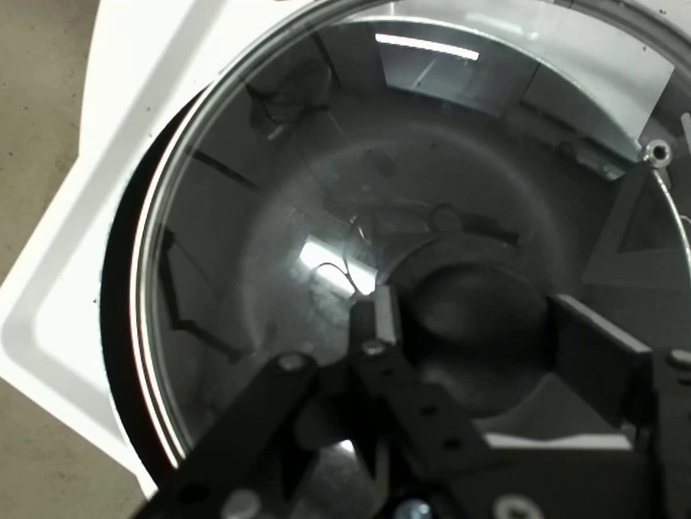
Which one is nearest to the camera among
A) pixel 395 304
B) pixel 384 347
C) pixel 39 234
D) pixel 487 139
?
pixel 384 347

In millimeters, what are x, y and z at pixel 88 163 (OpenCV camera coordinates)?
(-150, -56, 317)

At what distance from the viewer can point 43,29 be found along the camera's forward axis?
1092mm

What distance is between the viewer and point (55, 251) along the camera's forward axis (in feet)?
1.093

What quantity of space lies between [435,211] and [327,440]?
0.105 m

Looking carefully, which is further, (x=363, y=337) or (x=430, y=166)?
(x=430, y=166)

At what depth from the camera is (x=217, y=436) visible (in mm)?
98

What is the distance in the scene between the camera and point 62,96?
1.098m

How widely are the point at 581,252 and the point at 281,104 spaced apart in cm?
12.9

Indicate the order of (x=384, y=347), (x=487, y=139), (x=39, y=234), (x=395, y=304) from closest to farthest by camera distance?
(x=384, y=347) < (x=395, y=304) < (x=487, y=139) < (x=39, y=234)

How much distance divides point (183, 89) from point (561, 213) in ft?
0.796

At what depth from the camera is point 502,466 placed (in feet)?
0.263

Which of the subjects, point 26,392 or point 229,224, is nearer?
point 229,224

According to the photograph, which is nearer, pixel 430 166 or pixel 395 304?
pixel 395 304

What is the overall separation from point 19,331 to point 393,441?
0.327 meters

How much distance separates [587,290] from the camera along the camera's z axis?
0.186m

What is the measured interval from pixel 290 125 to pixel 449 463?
16.2 cm

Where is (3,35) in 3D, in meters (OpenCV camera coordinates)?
(-0.690, -0.452, 1.106)

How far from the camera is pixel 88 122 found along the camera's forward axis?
345 millimetres

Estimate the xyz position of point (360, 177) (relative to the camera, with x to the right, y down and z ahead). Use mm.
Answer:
(6, -32, 205)

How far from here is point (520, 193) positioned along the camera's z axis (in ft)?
0.631

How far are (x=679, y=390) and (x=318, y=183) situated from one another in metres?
0.144

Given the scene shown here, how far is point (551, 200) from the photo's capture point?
19.0 cm
